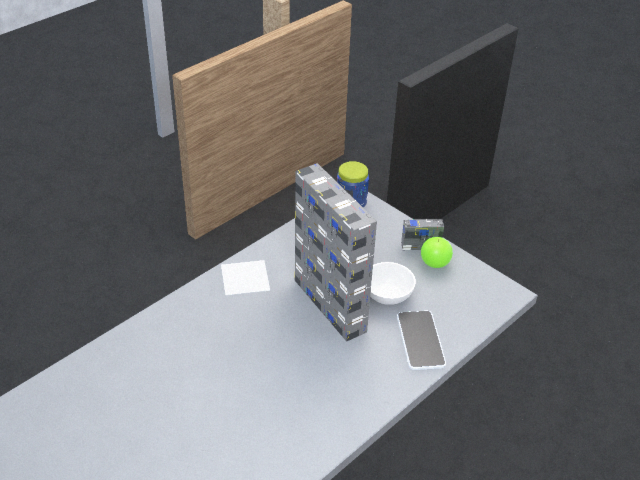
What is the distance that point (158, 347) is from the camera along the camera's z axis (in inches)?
70.36

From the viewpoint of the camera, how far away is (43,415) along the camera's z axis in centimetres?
165.1

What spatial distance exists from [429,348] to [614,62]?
3.19 metres

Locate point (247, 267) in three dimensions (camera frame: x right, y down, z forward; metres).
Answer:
(-0.164, 0.062, 1.972)

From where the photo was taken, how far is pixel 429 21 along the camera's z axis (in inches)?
187.83

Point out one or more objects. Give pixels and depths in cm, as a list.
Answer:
- jar [354, 180]: 207.3 cm
- phone [421, 340]: 180.9 cm

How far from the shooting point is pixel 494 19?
480.8cm

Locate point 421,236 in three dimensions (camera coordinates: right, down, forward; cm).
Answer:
(23.4, -0.8, 200.6)

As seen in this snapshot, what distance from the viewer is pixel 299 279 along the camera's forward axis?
1.92m

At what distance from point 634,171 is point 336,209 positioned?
250.8cm

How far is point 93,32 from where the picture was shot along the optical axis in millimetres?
4581

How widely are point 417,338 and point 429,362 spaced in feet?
0.22

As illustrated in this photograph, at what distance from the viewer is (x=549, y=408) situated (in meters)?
2.78

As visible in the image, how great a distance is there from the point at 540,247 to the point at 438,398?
34.81 inches

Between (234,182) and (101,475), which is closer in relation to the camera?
(101,475)

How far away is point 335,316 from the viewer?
5.959ft

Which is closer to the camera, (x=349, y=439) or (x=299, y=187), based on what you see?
(x=349, y=439)

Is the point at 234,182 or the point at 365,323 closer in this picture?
the point at 365,323
